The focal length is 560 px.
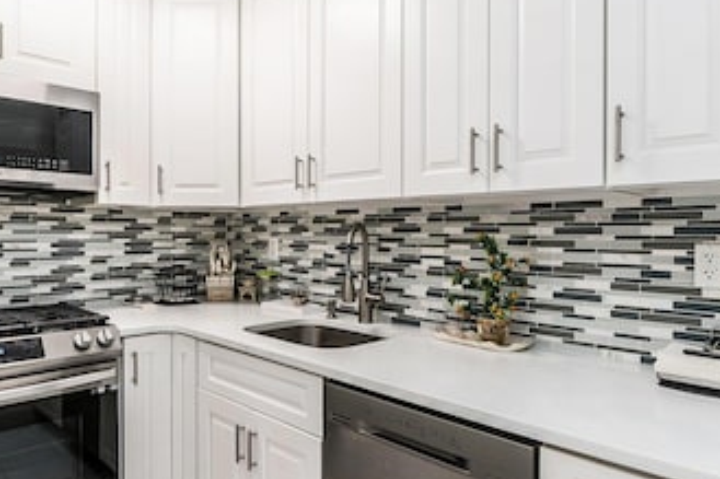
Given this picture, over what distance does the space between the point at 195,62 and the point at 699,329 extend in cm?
219

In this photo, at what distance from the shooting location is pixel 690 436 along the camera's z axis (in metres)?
1.07

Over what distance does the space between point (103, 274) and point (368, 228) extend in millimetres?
1322

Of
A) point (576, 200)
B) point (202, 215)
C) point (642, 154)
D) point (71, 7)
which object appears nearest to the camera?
point (642, 154)

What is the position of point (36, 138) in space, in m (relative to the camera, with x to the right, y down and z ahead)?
(-1.25, -0.39, 2.12)

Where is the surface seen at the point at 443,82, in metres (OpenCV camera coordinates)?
(0.25, -0.49, 1.70)

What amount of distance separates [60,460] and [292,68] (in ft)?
5.46

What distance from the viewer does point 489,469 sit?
3.94 ft

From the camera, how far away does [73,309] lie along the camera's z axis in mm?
2277

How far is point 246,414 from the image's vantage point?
6.16 ft

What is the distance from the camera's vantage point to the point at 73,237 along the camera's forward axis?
8.39ft

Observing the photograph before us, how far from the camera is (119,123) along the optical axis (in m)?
2.39

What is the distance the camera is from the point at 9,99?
2.05m

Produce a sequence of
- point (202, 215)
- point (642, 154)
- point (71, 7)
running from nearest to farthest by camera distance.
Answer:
point (642, 154), point (71, 7), point (202, 215)

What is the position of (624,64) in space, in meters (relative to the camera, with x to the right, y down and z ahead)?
(0.63, -0.42, 1.33)

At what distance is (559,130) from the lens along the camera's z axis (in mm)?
1449

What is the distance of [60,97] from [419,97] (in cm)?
145

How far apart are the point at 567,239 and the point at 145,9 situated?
6.72 feet

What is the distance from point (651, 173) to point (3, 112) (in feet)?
7.08

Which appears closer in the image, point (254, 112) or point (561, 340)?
point (561, 340)

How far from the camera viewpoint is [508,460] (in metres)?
1.17

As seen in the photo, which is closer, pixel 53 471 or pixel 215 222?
pixel 53 471

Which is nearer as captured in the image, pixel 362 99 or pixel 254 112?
pixel 362 99
